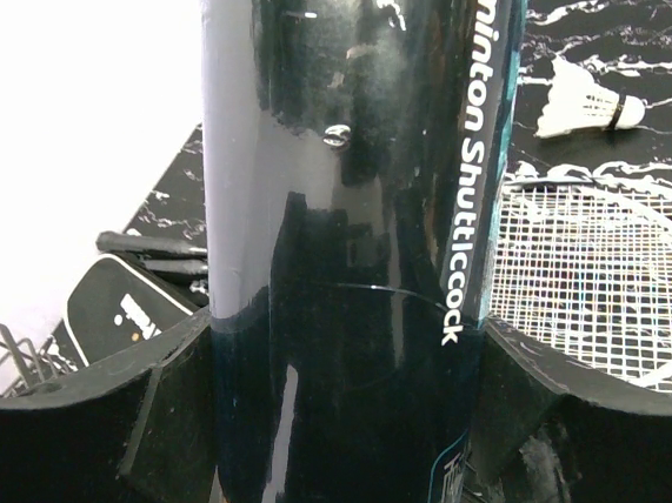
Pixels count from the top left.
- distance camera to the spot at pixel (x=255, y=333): 0.089 m
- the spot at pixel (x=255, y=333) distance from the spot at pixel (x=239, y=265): 0.014 m
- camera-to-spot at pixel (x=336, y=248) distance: 0.079 m
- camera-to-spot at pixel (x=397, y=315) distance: 0.083 m
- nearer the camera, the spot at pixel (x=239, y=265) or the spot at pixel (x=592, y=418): The spot at pixel (x=592, y=418)
